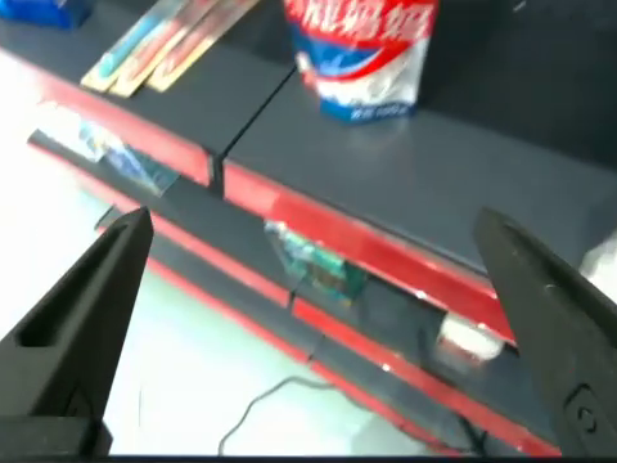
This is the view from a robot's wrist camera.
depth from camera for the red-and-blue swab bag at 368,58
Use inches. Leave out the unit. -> 14.1
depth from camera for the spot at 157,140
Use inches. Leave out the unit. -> 18.0
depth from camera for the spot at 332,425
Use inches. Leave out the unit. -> 43.0
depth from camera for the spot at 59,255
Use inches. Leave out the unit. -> 58.2
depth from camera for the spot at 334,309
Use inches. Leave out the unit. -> 29.0
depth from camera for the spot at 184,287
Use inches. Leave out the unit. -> 48.1
